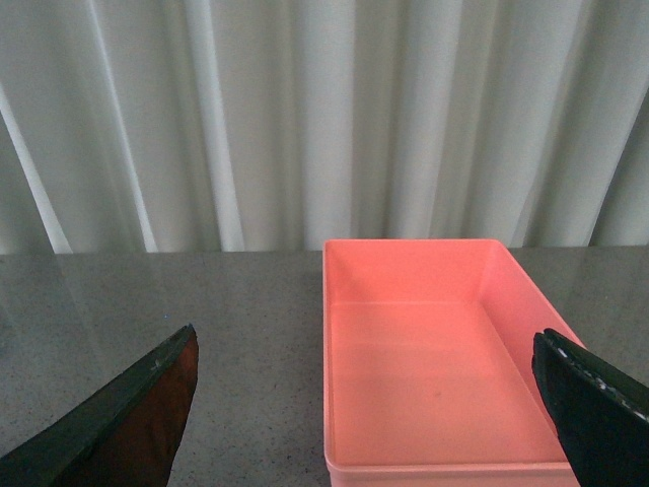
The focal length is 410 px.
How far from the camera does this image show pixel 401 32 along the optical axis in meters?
0.570

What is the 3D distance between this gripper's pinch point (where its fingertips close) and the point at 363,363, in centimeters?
39.8

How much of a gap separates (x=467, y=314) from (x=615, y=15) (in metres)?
0.460

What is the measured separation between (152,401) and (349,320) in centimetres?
48.0

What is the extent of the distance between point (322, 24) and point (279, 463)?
54.0 cm

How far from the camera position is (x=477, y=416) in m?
0.413

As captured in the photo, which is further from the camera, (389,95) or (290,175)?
(290,175)

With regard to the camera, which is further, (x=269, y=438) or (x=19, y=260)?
(x=19, y=260)

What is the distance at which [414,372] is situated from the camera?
0.466 metres

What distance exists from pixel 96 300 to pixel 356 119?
47.9 centimetres

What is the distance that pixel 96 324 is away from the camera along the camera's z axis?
1.810ft

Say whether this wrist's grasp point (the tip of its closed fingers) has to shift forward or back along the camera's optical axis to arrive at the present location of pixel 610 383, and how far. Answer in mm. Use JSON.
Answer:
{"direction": "back", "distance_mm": 24}

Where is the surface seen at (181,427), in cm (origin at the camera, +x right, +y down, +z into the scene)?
(-3.3, 4.1, 9.2)

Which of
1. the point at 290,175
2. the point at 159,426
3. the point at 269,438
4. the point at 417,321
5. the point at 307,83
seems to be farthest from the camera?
the point at 290,175

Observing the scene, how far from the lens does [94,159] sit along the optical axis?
675mm

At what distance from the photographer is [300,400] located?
17.12 inches

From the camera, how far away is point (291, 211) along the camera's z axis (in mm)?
729

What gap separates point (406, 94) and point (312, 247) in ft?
0.995

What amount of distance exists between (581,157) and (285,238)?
517mm

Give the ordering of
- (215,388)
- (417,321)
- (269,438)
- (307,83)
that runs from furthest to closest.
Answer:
(307,83) → (417,321) → (215,388) → (269,438)

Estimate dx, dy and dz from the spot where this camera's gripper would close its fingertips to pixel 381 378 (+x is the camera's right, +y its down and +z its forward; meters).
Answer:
(0.057, 0.126, 0.358)

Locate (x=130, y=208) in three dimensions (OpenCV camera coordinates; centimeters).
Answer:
(-34.7, -7.1, 71.6)

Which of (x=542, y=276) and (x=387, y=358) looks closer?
(x=387, y=358)

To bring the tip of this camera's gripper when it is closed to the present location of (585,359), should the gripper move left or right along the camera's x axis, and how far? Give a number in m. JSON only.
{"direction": "right", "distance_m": 0.047}

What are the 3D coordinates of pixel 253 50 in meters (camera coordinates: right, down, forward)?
(-0.103, -0.284, 0.576)

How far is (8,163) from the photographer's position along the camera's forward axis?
2.159 feet

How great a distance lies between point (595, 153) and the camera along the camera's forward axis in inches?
24.99
